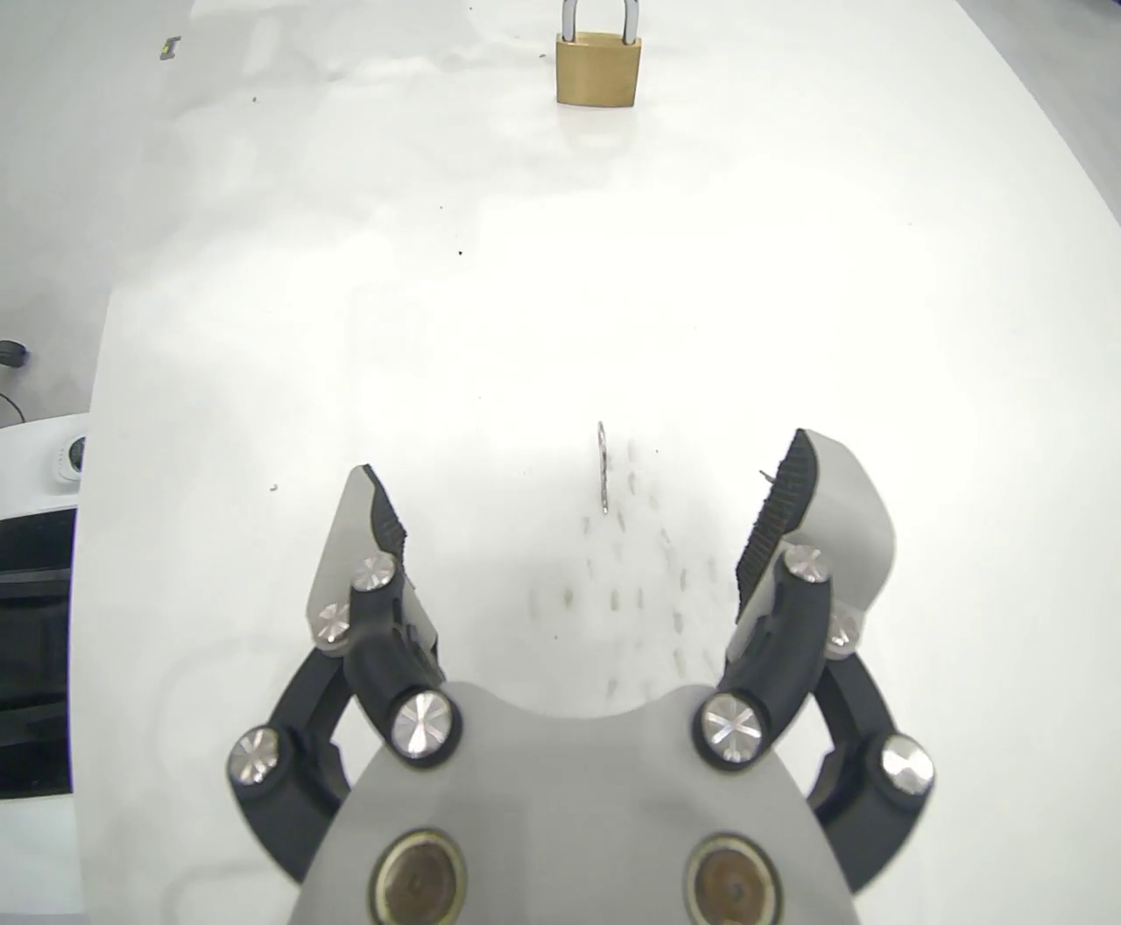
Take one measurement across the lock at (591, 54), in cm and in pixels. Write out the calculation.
Actual size ≈ 4.6 cm
Edges: (555, 54), (640, 54)
Apparent size = 640 - 555 = 85 px
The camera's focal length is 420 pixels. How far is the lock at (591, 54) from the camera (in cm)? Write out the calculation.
Distance = focal length × actual size / apparent size = 420 × 4.6 / 85 = 22.7 cm
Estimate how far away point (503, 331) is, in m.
0.191
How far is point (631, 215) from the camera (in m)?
0.212
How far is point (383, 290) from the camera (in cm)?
19.9
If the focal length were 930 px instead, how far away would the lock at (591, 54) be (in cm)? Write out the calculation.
Distance = focal length × actual size / apparent size = 930 × 4.6 / 85 = 50.3 cm
